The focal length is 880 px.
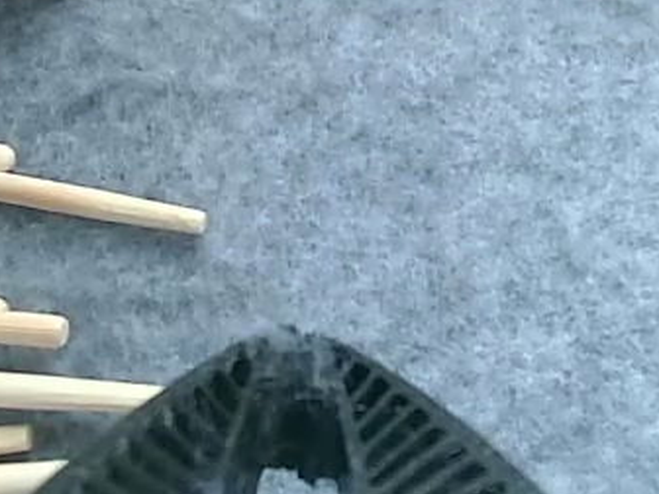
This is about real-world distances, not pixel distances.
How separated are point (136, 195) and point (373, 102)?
5.0cm

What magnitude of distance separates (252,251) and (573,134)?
2.70 inches

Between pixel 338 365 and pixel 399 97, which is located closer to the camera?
pixel 338 365

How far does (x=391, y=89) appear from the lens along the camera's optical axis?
0.587ft

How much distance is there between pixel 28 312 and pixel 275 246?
0.152ft

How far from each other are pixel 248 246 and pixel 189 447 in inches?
2.84

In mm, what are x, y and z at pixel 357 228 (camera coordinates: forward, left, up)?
(170, -5, 4)

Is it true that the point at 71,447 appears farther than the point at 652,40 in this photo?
No

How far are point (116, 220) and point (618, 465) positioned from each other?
101 mm

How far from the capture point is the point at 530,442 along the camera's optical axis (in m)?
0.16

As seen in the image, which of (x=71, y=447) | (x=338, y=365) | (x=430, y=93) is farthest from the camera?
(x=430, y=93)

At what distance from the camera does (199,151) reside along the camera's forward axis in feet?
0.57

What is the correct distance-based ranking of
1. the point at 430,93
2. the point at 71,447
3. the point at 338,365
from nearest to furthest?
the point at 338,365
the point at 71,447
the point at 430,93

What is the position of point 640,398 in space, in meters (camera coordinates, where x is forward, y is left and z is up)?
(0.161, -0.056, -0.027)

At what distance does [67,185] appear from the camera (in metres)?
0.17

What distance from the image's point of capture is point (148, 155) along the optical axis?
174 millimetres

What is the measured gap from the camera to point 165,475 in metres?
0.10

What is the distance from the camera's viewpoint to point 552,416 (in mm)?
160

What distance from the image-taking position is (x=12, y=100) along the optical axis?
177 millimetres

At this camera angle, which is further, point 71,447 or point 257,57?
point 257,57

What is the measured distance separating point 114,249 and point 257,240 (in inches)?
1.06

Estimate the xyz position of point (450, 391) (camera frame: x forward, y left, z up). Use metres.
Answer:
(0.161, -0.022, -0.026)

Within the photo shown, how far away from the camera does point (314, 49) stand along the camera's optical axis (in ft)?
0.60
